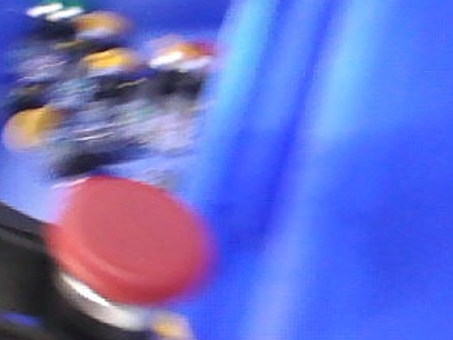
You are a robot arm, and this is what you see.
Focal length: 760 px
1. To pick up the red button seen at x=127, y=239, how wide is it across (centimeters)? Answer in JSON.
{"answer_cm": 3.7}
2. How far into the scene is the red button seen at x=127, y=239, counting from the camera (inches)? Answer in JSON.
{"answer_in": 6.8}
